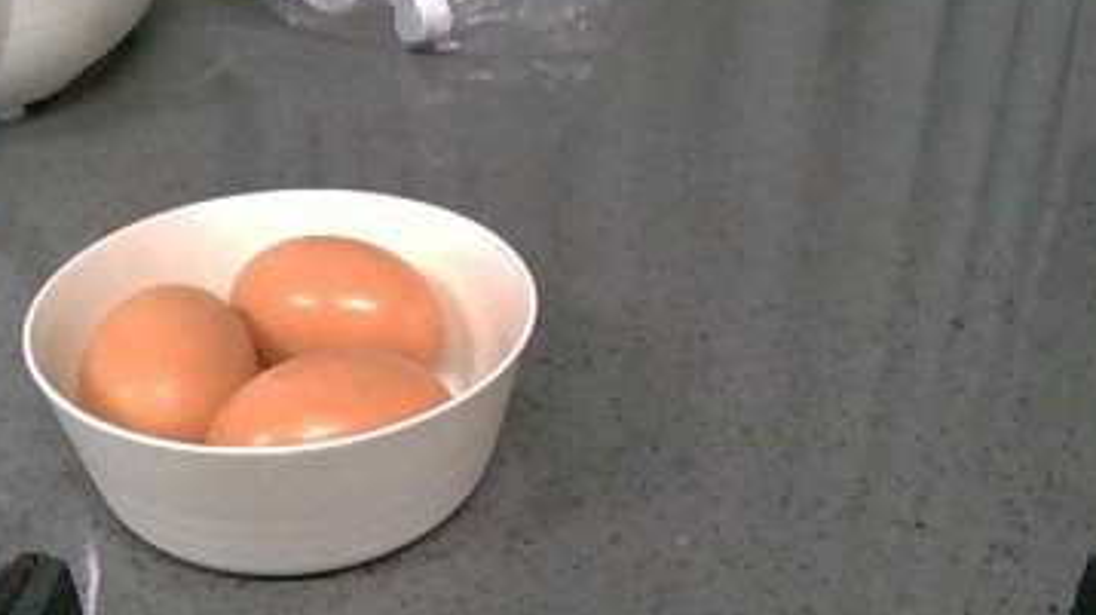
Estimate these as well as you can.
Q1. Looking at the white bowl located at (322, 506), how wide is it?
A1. 10.3 cm

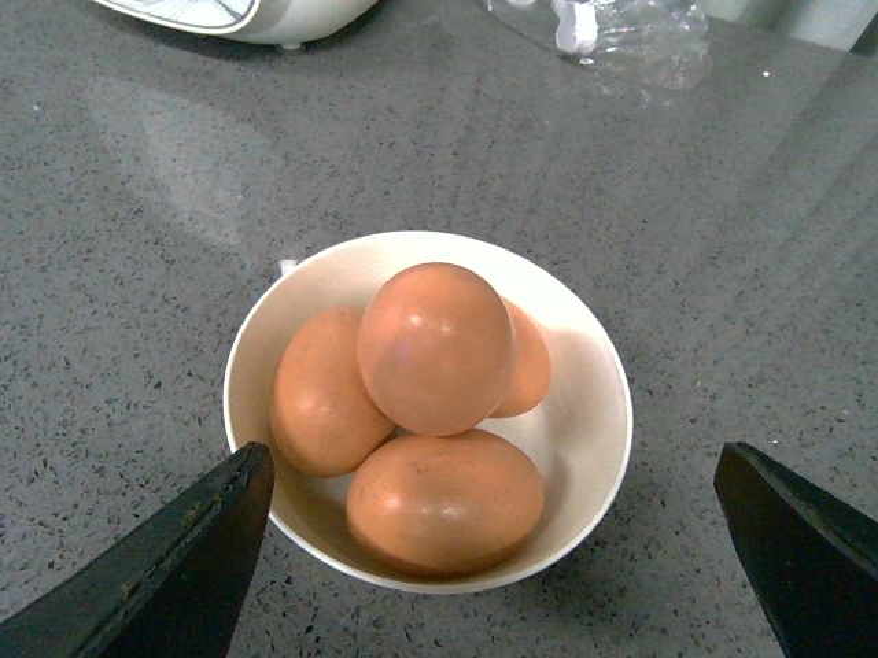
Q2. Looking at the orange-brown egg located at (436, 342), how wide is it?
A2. 3.9 cm

